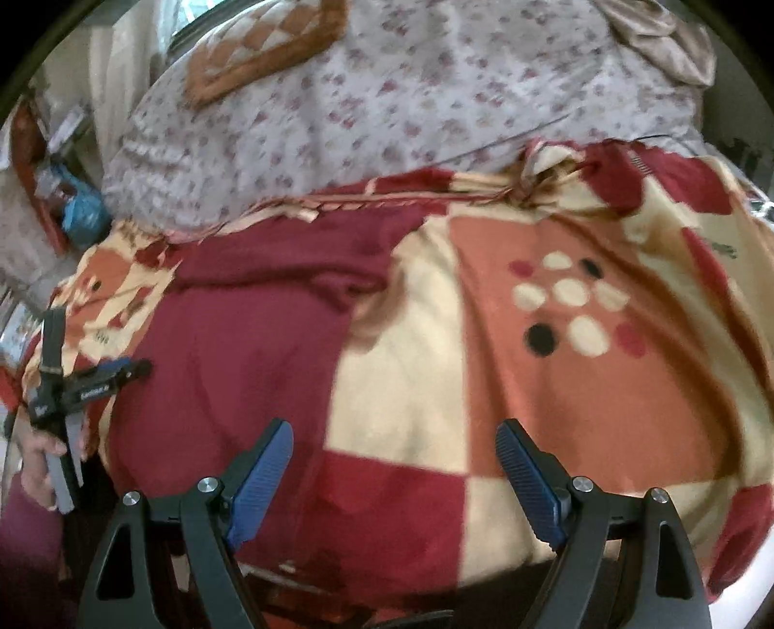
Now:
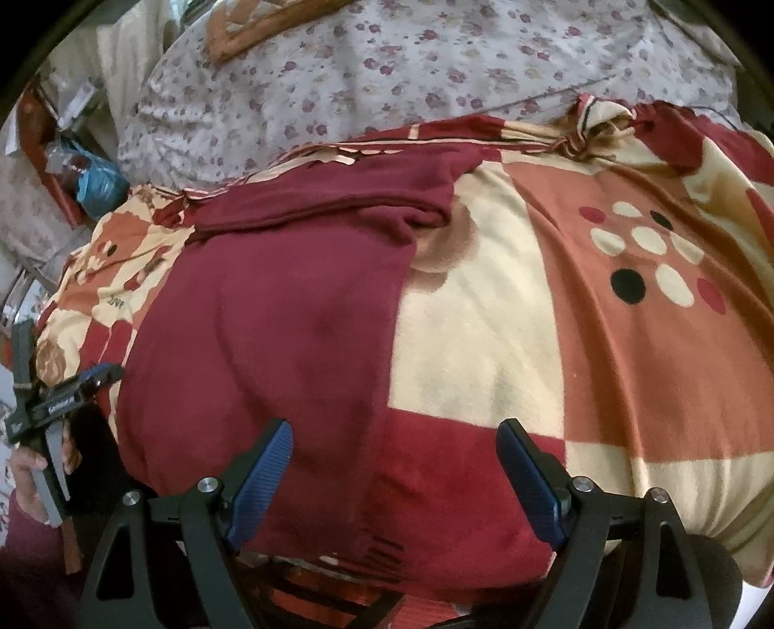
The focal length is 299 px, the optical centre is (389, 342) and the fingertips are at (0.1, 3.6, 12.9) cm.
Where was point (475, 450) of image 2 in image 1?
[393, 484]
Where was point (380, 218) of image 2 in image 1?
[326, 287]
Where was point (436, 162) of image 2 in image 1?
[379, 229]
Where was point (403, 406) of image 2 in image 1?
[336, 448]
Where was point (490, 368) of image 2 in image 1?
[407, 418]
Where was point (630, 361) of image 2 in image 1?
[533, 409]
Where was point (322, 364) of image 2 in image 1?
[275, 411]
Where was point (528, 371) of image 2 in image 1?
[438, 420]
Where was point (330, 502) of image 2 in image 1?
[279, 526]
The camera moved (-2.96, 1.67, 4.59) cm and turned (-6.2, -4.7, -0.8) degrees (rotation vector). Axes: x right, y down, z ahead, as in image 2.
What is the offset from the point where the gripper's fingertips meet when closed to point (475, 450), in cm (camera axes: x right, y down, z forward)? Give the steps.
In image 1: (393, 484)
Lens distortion: too large to triangulate
Depth by eye ≈ 14.7 cm
Right of the camera ≈ 4.5 cm
Down from the camera ≈ 5.8 cm
From the fingertips = (right, down, depth) - fingertips = (4.5, 5.8, 14.7) - (0.1, 3.6, 12.9) = (4.4, 2.2, 1.8) cm
Between the fingers? no
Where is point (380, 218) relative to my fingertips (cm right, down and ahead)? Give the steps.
In image 1: (326, 287)
Lens distortion: too large to triangulate
Depth by eye ≈ 22.8 cm
Right of the camera ≈ -0.8 cm
Down from the camera ≈ -10.1 cm
From the fingertips = (right, down, depth) - fingertips = (-0.8, -10.1, 22.8) - (0.1, 3.6, 12.9) = (-0.9, -13.7, 9.9) cm
Between the fingers? no
